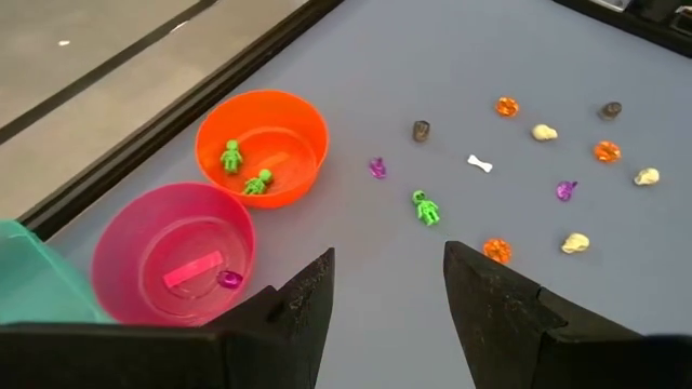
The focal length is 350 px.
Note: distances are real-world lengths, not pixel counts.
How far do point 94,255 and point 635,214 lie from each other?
1.591ft

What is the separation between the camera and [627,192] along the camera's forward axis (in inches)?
14.19

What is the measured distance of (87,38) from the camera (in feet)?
5.257

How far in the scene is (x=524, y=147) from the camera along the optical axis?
1.251 feet

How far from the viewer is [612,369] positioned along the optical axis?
45 millimetres

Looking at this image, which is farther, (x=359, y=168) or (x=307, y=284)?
(x=359, y=168)

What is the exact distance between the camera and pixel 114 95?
144.8 cm

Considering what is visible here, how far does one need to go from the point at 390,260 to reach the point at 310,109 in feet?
0.528

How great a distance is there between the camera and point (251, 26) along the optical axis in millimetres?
1701

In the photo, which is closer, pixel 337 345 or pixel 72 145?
pixel 337 345

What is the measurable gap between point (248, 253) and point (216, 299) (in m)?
0.044

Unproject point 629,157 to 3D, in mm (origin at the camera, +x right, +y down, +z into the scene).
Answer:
(310, -45, 383)

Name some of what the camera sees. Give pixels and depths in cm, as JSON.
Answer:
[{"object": "pink bowl", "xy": [173, 251], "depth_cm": 30.4}, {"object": "round orange bowl", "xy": [263, 146], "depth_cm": 36.0}]

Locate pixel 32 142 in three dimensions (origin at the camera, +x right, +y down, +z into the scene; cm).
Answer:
(-120.3, -21.4, 131.7)

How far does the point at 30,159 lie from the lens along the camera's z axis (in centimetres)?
128.0

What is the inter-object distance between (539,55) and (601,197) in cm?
21.0

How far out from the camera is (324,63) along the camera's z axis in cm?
42.8

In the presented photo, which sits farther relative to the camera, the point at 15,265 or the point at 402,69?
the point at 402,69
